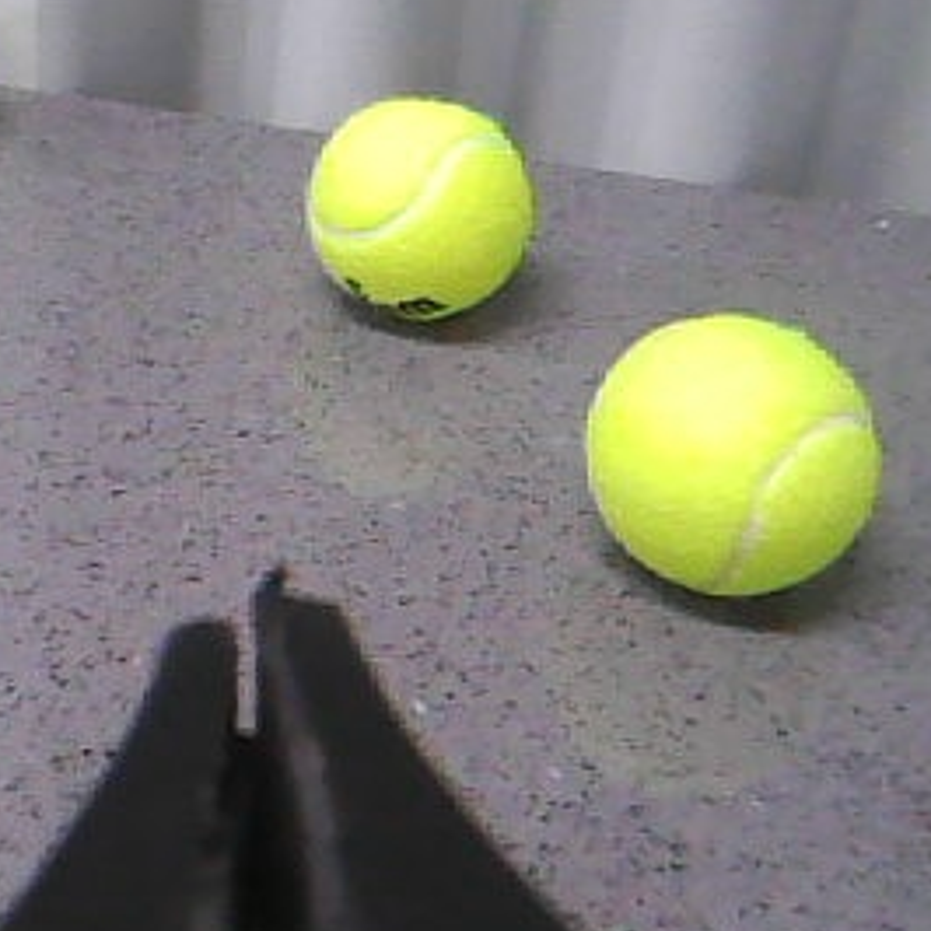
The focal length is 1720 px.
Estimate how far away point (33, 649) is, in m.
0.39
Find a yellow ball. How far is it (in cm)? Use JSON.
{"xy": [733, 432], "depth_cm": 39.0}
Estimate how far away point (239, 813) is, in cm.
8.9
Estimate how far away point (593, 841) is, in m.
0.35
